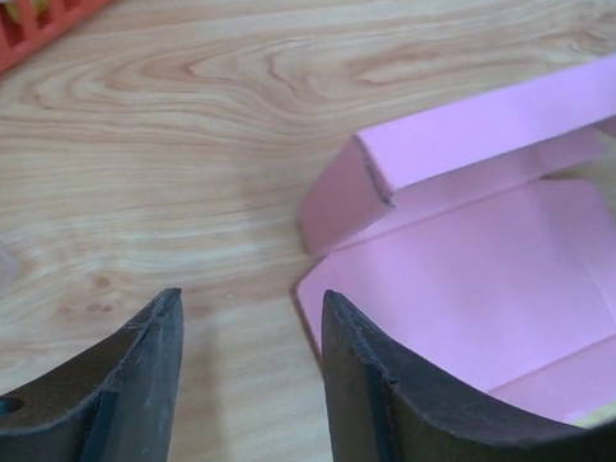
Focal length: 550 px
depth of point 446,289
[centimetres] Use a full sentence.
The depth of point 446,289 is 25.3 centimeters.
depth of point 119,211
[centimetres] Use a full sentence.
The depth of point 119,211 is 23.2 centimeters.
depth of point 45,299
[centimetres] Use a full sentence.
The depth of point 45,299 is 21.3 centimeters.
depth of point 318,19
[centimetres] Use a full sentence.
The depth of point 318,19 is 28.5 centimeters.
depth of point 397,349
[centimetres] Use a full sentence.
The depth of point 397,349 is 10.7 centimeters.
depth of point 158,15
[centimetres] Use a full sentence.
The depth of point 158,15 is 26.5 centimeters.
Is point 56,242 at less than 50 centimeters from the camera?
yes
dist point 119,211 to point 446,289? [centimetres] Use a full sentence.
Point 446,289 lies at a distance from point 119,211 of about 14.9 centimeters.
